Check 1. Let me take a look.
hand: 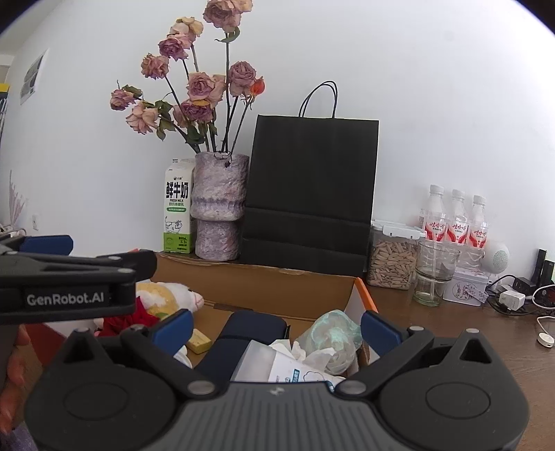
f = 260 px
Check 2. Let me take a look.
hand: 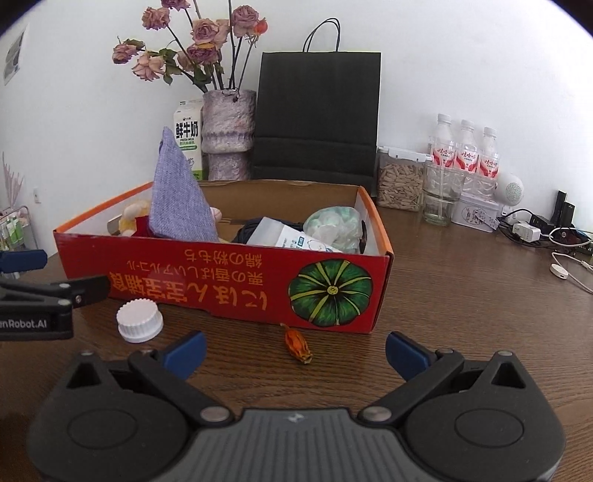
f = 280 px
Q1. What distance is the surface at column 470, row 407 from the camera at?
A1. 5.1cm

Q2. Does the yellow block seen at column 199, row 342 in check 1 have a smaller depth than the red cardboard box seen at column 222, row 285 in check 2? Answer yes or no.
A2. no

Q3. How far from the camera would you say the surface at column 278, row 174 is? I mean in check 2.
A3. 55.9cm

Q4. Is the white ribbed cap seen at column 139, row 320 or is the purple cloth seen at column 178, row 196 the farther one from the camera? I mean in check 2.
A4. the purple cloth

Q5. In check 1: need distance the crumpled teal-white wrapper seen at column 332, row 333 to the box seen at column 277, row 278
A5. 13.7cm

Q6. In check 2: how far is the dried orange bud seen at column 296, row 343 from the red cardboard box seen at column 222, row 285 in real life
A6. 7.0cm

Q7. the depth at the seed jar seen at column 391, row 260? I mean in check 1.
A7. 47.4cm

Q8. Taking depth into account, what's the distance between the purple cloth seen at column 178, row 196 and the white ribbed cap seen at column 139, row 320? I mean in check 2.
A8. 13.3cm

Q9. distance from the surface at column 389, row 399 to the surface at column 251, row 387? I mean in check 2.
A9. 12.3cm

